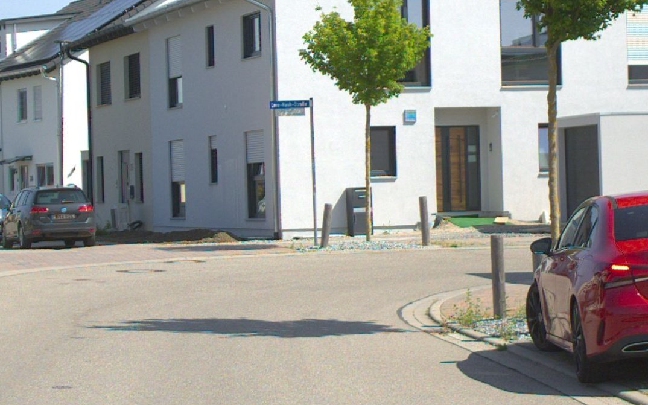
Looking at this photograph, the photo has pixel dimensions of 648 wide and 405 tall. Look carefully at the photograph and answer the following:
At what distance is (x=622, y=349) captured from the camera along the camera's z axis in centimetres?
1501

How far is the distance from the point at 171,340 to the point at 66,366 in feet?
9.71

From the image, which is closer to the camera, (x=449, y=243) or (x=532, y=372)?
(x=532, y=372)

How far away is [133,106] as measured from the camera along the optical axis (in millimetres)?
62694

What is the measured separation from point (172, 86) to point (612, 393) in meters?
43.6

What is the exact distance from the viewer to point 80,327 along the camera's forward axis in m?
21.9

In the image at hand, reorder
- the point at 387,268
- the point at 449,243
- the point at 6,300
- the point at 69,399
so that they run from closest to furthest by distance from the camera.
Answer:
the point at 69,399 → the point at 6,300 → the point at 387,268 → the point at 449,243

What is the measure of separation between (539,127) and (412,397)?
34.9m

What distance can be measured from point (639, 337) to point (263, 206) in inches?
1408

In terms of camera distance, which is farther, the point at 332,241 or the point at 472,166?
the point at 472,166

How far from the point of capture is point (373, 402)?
14.7m

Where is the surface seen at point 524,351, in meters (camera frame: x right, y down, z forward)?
(1.85, 1.37, 19.15)

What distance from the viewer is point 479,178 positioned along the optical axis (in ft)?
165

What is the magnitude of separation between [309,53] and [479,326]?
86.0ft

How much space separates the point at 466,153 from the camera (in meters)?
50.0

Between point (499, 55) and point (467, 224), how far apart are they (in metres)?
4.25

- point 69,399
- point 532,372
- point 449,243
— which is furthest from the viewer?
point 449,243

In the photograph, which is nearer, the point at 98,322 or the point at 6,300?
the point at 98,322

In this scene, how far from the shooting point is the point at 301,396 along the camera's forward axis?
15.1 m

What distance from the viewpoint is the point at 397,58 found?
39.9 metres

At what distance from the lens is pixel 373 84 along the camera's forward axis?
4097 centimetres

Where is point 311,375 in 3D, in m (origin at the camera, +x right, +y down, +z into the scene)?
(-0.10, 1.39, 16.80)

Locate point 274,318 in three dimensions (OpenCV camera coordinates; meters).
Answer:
(-0.55, 1.31, 23.41)
